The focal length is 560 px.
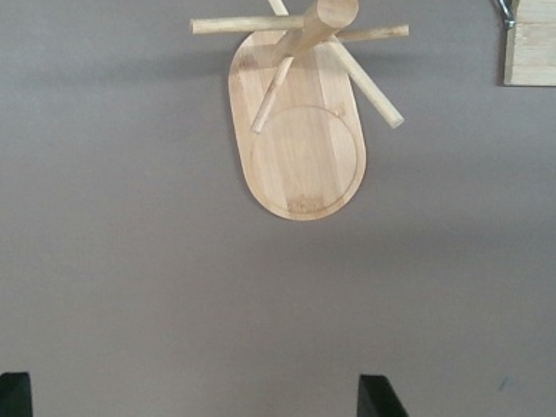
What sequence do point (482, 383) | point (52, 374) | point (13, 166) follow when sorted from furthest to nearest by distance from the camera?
point (482, 383) → point (52, 374) → point (13, 166)

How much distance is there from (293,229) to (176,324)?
177 mm

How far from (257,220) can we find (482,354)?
32.0 centimetres

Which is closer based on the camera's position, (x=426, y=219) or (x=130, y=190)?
(x=130, y=190)

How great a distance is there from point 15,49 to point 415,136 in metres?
0.453

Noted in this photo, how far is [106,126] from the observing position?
0.599m

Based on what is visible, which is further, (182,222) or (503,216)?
(503,216)

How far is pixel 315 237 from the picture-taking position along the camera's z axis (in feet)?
2.121

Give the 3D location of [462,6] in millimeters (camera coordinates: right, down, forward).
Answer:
(201, -222, 620)

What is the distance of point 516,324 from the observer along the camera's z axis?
692 millimetres

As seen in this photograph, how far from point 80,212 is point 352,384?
382 millimetres

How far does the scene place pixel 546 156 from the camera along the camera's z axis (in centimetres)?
66.0

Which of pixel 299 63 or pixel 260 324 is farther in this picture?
pixel 260 324

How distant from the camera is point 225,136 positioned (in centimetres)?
61.5

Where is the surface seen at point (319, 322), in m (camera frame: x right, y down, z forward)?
(0.048, 0.134, 0.665)

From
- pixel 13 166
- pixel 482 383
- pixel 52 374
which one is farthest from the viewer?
pixel 482 383

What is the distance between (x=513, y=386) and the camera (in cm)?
70.6

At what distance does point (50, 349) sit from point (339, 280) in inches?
13.74

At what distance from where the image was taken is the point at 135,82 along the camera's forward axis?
594 millimetres

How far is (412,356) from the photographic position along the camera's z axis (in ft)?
2.248

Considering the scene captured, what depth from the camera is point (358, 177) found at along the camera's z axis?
631 mm

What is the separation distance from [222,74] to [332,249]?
235 millimetres

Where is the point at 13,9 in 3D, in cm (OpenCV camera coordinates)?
(-28.4, -21.5, 56.7)
